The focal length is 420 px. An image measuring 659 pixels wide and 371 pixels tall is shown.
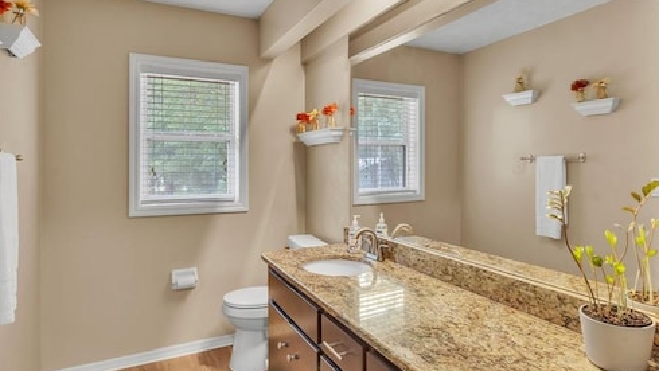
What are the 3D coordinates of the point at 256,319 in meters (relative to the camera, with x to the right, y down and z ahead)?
(-0.48, 0.89, 2.80)

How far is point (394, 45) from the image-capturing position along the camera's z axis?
221 cm

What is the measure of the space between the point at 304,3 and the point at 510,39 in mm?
1320

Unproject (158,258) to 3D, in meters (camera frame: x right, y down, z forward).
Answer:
(-1.25, 0.53, 3.12)

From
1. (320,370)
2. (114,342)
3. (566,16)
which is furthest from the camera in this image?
(114,342)

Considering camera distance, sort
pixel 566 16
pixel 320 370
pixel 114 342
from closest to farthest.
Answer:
pixel 566 16 < pixel 320 370 < pixel 114 342

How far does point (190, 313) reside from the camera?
322cm

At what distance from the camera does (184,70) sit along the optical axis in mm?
3132

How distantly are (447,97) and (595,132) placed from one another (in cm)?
70

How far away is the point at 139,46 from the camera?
119 inches

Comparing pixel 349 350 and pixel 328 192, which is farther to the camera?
pixel 328 192

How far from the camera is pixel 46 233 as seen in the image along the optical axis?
282cm

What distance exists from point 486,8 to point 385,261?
1.35 meters

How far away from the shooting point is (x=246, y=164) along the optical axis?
3.33 m

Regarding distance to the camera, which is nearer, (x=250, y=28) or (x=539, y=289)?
(x=539, y=289)

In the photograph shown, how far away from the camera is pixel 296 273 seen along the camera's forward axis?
6.77ft

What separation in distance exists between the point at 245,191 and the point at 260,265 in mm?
617

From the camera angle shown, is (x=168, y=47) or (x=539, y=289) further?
(x=168, y=47)

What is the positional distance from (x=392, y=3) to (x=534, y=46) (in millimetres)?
991

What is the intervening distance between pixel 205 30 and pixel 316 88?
940mm

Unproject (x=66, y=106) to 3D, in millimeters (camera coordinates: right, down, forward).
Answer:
(-1736, -522, 2849)

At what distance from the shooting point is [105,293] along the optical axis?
300 cm

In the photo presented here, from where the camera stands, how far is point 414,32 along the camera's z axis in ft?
6.80
